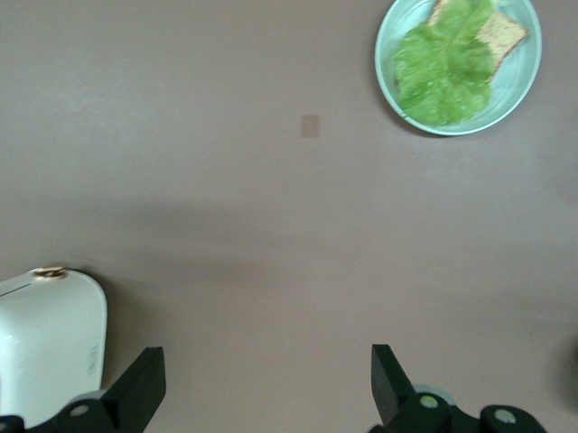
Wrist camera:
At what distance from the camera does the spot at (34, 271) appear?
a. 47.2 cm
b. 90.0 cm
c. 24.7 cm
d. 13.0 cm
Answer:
a.
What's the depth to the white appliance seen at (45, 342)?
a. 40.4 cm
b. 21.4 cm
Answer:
a.
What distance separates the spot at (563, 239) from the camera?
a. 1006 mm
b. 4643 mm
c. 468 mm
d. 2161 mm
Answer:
c.
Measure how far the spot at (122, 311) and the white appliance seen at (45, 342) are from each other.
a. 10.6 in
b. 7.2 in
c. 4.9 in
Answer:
c.
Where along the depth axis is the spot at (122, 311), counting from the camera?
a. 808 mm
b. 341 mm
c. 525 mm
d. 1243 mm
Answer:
c.
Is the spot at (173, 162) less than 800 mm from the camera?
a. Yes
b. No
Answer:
a.
